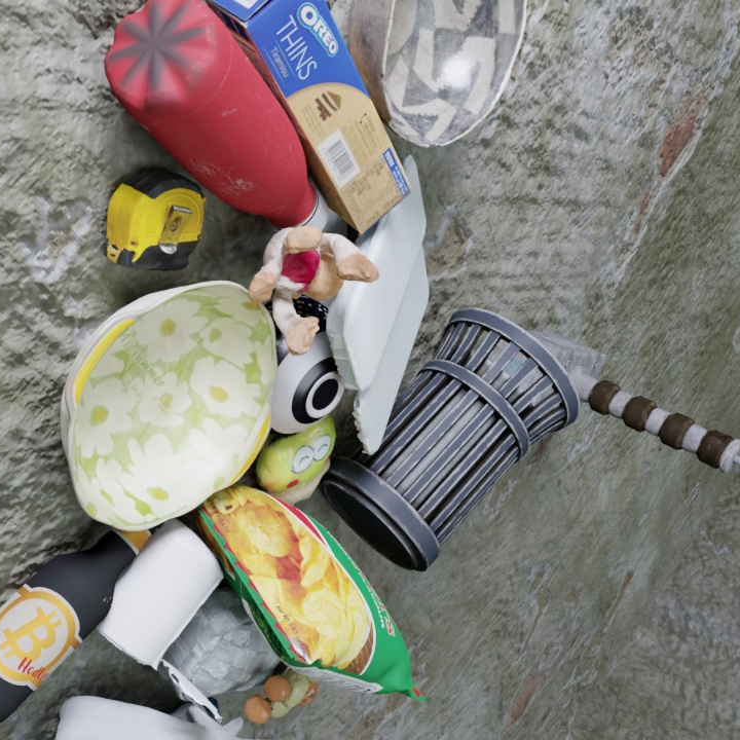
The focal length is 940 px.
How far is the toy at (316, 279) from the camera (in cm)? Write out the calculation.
Opposite edges: (373, 262), (287, 348)
Physical size across the view ≈ 8.7 cm
Size in pixels = √((373 - 287)² + (348 - 262)²) = 122 px
Depth = focal length · physical size / size in pixels = 940 · 8.7 / 122 = 67.0 cm
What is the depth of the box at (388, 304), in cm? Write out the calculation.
Opposite edges: (410, 156), (365, 452)
Physical size across the view ≈ 25.8 cm
Size in pixels = √((410 - 365)² + (452 - 156)²) = 299 px
Depth = focal length · physical size / size in pixels = 940 · 25.8 / 299 = 81.1 cm
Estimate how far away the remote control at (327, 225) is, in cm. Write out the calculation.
Opposite edges: (311, 177), (333, 302)
Physical size across the view ≈ 10.5 cm
Size in pixels = √((333 - 311)² + (302 - 177)²) = 127 px
Depth = focal length · physical size / size in pixels = 940 · 10.5 / 127 = 77.7 cm
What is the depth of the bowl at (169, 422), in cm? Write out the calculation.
Opposite edges: (165, 289), (165, 521)
Physical size across the view ≈ 16.5 cm
Size in pixels = 521 - 289 = 232 px
Depth = focal length · physical size / size in pixels = 940 · 16.5 / 232 = 66.9 cm
